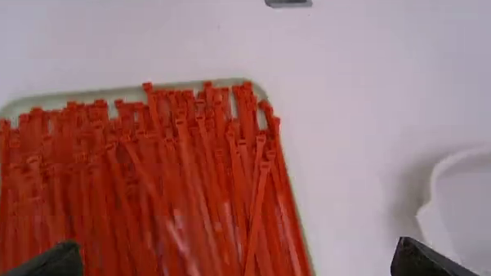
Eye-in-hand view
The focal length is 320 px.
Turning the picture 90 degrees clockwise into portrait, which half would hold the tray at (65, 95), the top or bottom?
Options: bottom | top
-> top
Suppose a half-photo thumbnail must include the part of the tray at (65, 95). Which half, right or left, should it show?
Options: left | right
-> left
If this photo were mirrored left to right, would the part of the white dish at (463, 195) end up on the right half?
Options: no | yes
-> no
